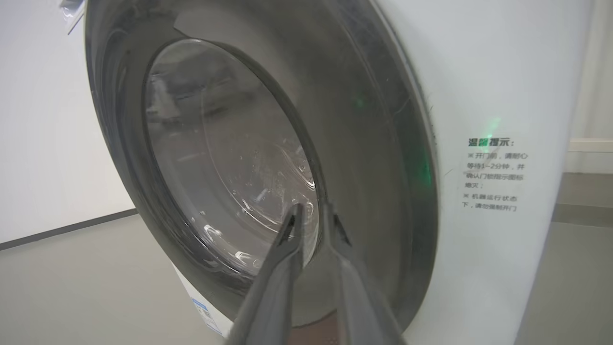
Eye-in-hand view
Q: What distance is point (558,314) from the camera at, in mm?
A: About 437 millimetres from the camera.
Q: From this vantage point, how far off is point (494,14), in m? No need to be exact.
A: Looks like 0.11 metres.
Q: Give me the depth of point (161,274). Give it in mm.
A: Maybe 860 millimetres.
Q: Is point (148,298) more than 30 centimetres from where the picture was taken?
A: yes
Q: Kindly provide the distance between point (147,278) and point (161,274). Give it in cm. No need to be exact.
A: The distance is about 5 centimetres.
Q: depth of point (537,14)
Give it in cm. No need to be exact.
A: 10 centimetres, roughly.
